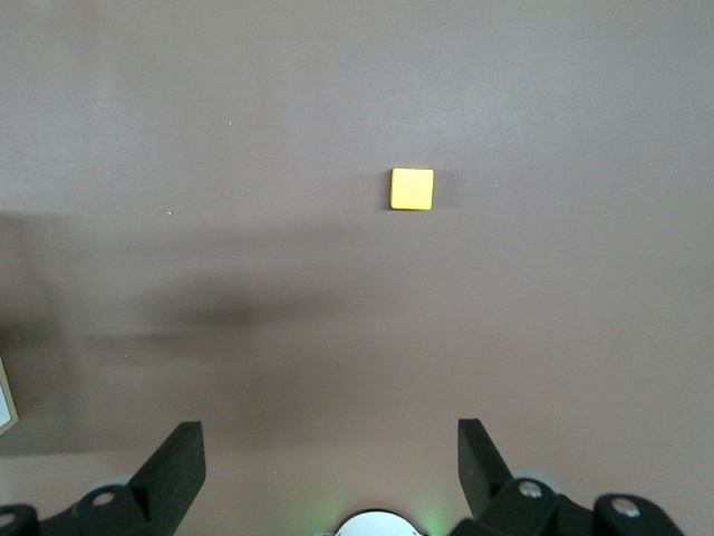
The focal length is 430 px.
Prompt: What depth would a depth sensor at the camera report for the surface at (600, 328)? Tell me briefly.
Response: Looks like 24.5 inches.

Prompt: Tell me the distance from the viewpoint to the surface at (457, 172). Tell me briefly.
Response: Close to 22.9 inches.

Prompt: How much distance lies between the surface at (600, 328) and the surface at (263, 479), point to point? Tell me briefly.
Response: Close to 22.6 inches.

Prompt: Distance from camera to the surface at (374, 312): does it exceed 50 inches? Yes or no?
Response: No

Prompt: Estimate depth: the surface at (1, 261). Tell me briefly.
Response: Around 24.9 inches.

Prompt: How far is the surface at (374, 312) to the surface at (373, 470)? Tell me briefly.
Response: That's roughly 10.6 inches.

Prompt: Estimate how far from the lens the surface at (263, 479) is. Tell me briefly.
Response: 27.7 inches, roughly.

Prompt: Depth of the surface at (373, 470) from the viewer? Tell me briefly.
Response: Roughly 27.3 inches.

